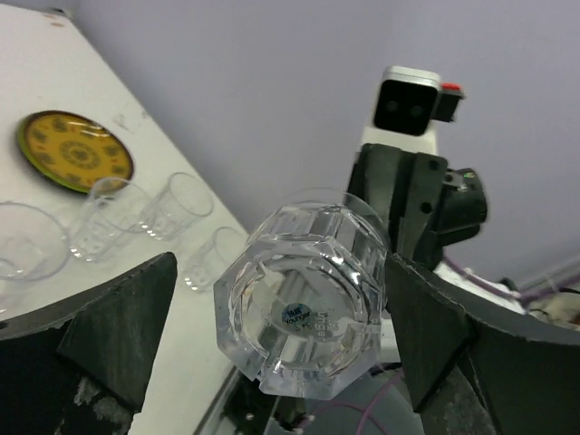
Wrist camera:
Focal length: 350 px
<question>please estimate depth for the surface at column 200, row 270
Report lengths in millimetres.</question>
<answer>~596 millimetres</answer>
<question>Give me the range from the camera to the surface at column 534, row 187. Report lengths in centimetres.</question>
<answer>~64.0 centimetres</answer>
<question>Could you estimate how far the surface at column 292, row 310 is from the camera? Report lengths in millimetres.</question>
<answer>~145 millimetres</answer>
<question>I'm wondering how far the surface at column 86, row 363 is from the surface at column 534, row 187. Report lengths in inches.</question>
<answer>~29.3 inches</answer>
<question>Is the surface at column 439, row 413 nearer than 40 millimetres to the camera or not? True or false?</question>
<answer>false</answer>
